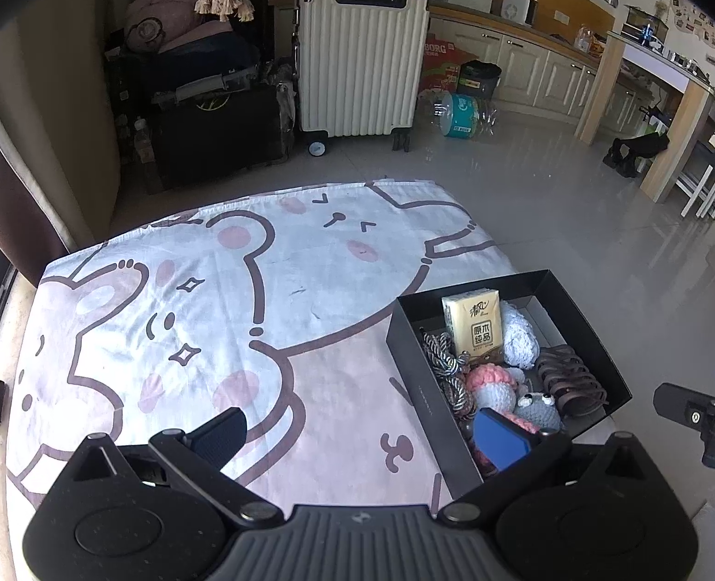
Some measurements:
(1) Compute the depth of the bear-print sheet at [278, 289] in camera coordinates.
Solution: Looking through the camera, the bear-print sheet at [278, 289] is about 0.390 m away.
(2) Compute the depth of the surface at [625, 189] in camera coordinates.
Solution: Looking through the camera, the surface at [625, 189] is about 1.190 m away.
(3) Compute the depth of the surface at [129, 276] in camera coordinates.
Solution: Looking through the camera, the surface at [129, 276] is about 0.396 m away.
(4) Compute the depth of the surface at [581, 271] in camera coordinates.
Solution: Looking through the camera, the surface at [581, 271] is about 0.741 m away.
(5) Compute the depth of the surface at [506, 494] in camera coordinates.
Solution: Looking through the camera, the surface at [506, 494] is about 0.060 m away.
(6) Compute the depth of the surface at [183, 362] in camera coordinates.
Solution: Looking through the camera, the surface at [183, 362] is about 0.318 m away.
